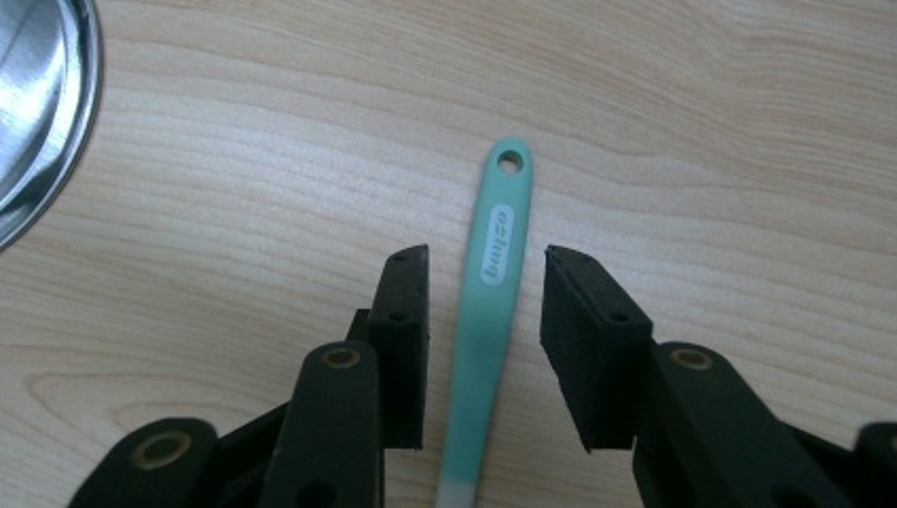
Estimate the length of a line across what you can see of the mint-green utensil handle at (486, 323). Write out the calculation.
True size ≈ 1.6 cm
Edge pixels: (458, 319), (511, 328)
Size in the image = √((511 − 458)² + (328 − 319)²) = 54 px
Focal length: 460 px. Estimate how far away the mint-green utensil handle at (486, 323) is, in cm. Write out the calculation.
Distance from the camera = focal length × true size ÷ size in the image = 460 × 1.6 ÷ 54 = 13.6 cm
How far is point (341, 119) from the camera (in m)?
0.15
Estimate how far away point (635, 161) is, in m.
0.15
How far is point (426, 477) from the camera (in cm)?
14.1
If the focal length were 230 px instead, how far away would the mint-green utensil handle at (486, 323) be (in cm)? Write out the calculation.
Distance from the camera = focal length × true size ÷ size in the image = 230 × 1.6 ÷ 54 = 6.8 cm
